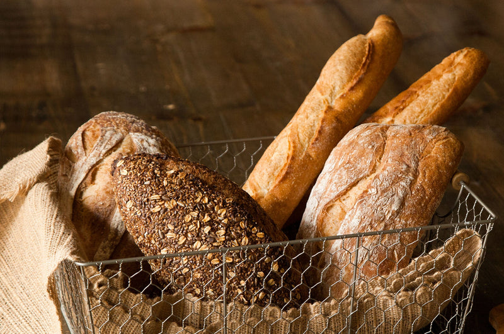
The estimated depth of the bread at 324,119 from the camera is 113.4cm.
From the lens, the spot at 414,105 is about 115.4cm away.
The real-world distance between the spot at 414,105 and the bread at 324,119 is approximately 12.0cm.
The spot at 402,262 appears at a camera distance of 101.1cm.
